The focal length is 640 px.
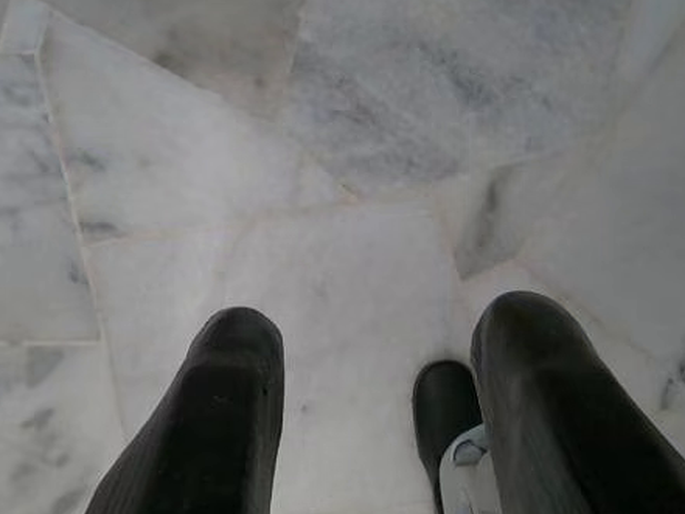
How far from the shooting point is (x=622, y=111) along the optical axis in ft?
2.06

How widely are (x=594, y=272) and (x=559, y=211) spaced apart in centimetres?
6.9

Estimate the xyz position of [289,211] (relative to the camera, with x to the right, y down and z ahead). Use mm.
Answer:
(-54, -45, 649)

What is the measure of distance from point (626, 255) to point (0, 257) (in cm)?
65.1

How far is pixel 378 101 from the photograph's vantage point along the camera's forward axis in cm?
64.7

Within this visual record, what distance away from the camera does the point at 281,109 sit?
0.65 meters

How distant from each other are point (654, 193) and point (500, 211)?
0.15 metres

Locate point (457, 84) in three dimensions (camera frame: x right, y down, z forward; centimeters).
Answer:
(11.6, -17.2, 64.2)

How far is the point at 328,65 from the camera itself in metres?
0.65

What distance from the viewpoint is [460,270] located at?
2.077 feet

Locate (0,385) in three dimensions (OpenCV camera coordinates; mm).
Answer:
(-369, 139, 665)

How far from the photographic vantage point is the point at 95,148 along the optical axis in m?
0.67

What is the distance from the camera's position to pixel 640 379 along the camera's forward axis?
618 mm

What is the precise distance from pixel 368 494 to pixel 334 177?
1.068 ft

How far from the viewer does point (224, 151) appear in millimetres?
657

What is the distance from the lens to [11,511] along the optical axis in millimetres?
655

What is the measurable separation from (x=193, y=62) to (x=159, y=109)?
6.0cm

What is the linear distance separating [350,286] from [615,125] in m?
0.31
